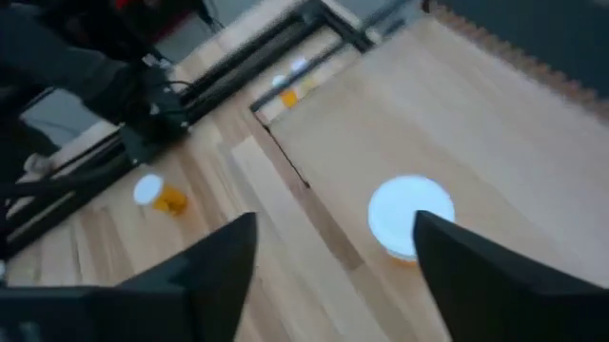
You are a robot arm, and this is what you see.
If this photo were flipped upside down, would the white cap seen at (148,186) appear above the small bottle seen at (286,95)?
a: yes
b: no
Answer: a
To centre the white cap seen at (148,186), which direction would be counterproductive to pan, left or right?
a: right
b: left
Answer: a
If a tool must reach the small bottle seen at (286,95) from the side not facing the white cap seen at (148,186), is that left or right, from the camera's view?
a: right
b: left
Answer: a
